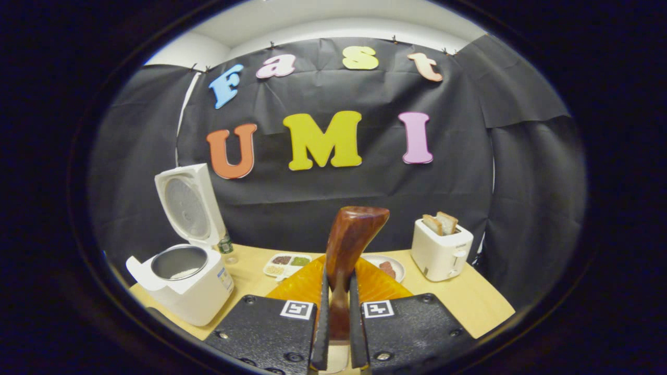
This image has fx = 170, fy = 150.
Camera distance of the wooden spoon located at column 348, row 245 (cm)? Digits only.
9.2
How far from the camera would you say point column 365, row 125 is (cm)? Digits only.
72.2
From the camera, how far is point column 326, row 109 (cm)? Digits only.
70.6
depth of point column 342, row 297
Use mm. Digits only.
96
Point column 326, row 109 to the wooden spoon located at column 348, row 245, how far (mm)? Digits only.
781
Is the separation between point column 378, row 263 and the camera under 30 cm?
No
